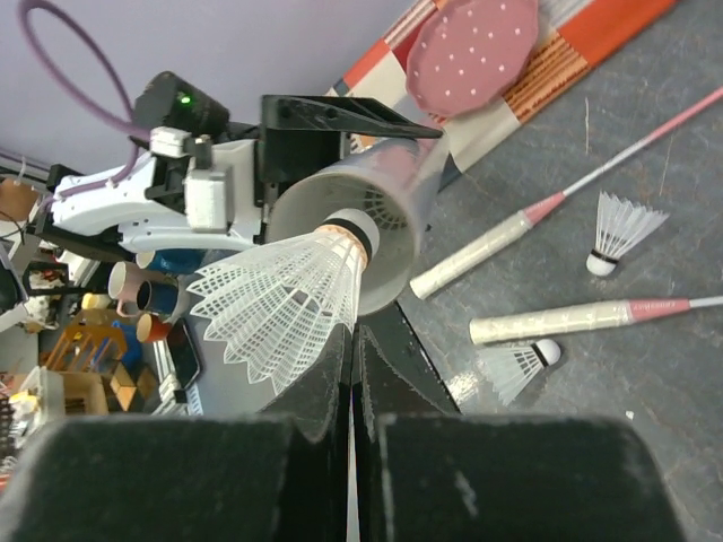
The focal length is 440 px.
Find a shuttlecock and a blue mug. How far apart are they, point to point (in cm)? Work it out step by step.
Shuttlecock: at (626, 223), depth ≈ 44.2 cm
Blue mug: at (174, 260), depth ≈ 88.2 cm
Gap across the image ≈ 64.0 cm
Depth gap = 88.2 - 44.2 = 44.0 cm
Total distance = sqrt(gap across the image^2 + depth gap^2) = sqrt(64.0^2 + 44.0^2) = 77.7 cm
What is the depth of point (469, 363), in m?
0.522
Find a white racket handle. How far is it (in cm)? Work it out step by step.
Position in the image: (517, 225)
Opposite edges: (413, 292), (527, 219)
Size in the image = sqrt((527 - 413)^2 + (292 - 219)^2) = 135 px
Actual size ≈ 16.3 cm
Depth = focal length * actual size / size in the image = 440 * 16.3 / 135 = 53.1 cm
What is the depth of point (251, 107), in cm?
81.2
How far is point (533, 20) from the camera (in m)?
0.542
